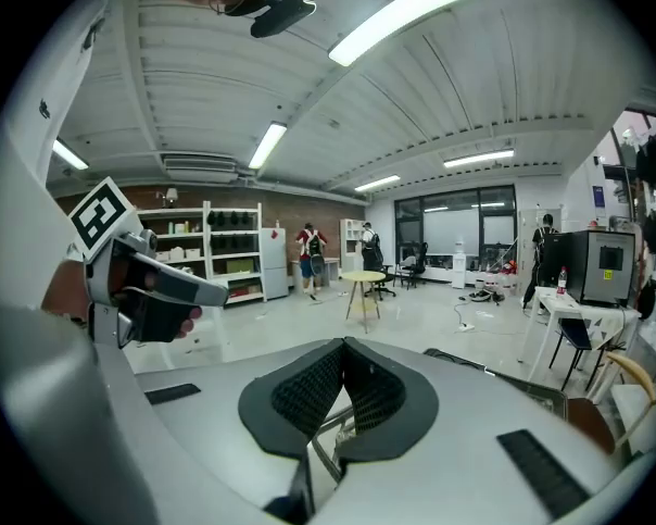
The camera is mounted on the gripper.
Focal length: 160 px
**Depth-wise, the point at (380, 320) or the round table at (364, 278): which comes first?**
the round table at (364, 278)

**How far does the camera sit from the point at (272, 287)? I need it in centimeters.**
342.0 cm

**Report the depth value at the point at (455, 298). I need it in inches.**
106.4 in

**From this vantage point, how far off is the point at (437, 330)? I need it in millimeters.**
1774 mm

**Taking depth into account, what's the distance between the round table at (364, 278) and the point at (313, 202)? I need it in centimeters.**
327.9 cm

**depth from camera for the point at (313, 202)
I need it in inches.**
177.6 in

